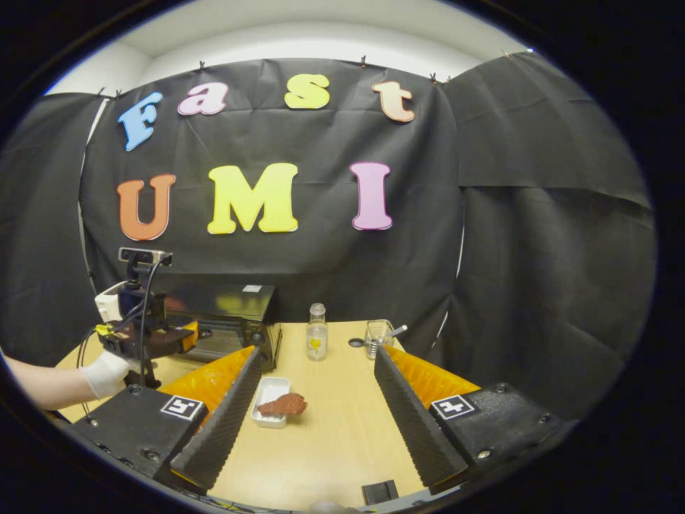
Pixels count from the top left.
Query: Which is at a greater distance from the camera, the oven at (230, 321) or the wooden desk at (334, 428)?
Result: The oven
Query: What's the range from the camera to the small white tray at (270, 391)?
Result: About 40.7 centimetres
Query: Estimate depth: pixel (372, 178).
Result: About 85.5 centimetres
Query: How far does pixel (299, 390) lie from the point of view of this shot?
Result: About 45.1 centimetres
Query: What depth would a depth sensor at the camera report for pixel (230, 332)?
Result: About 46.6 centimetres
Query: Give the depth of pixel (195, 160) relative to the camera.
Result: About 70.0 centimetres
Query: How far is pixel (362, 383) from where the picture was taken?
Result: About 49.2 centimetres
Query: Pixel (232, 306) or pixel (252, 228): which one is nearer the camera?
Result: Pixel (232, 306)
